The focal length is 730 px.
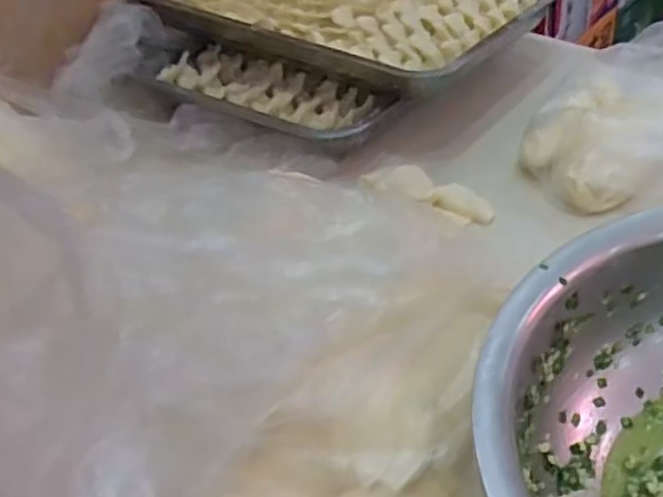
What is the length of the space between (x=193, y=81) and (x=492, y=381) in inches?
22.11

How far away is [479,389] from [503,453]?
0.036 meters

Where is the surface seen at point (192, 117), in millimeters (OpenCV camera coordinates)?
(-118, -118, 755)

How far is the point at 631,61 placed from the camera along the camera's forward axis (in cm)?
70.1

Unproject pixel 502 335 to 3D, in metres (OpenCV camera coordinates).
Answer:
(0.093, 0.047, 0.386)

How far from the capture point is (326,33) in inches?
30.87

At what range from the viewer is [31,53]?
32.36 inches

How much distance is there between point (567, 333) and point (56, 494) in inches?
11.48

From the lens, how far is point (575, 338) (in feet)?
1.427

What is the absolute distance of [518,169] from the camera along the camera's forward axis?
679 mm

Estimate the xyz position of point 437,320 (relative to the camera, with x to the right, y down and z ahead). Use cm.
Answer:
(6.9, 4.6, 46.6)

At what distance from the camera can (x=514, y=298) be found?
0.408 m

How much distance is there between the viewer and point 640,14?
4.920 ft

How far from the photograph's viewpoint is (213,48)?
33.94 inches

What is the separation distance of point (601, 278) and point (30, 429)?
33.0 centimetres

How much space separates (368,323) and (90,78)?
0.499 metres

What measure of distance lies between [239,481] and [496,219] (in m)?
0.348

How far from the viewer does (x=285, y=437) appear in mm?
428
